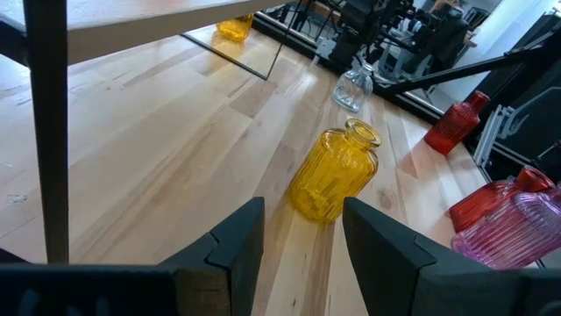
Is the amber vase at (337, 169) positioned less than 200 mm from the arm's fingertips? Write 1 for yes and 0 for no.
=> 1
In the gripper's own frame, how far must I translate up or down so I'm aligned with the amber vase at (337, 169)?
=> down: 38 mm
